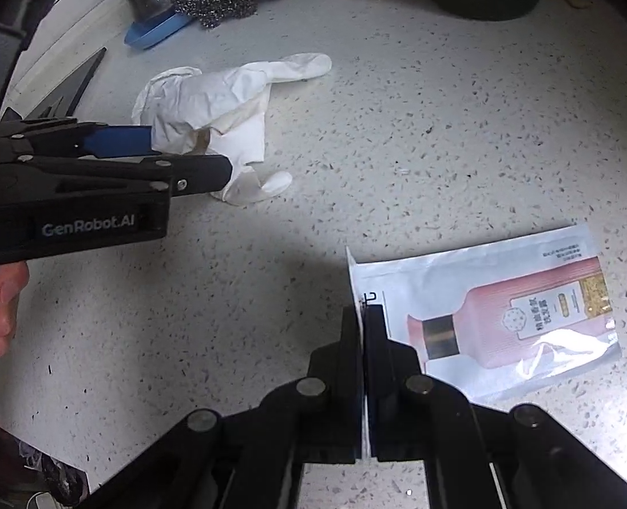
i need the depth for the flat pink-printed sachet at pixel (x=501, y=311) Roughly 11.6 centimetres
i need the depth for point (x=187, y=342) Roughly 16.0 centimetres
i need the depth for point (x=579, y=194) Roughly 11.7 centimetres
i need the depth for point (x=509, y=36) Roughly 16.1 centimetres
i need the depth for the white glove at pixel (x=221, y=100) Roughly 16.2 centimetres
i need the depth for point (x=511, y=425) Roughly 6.2 centimetres
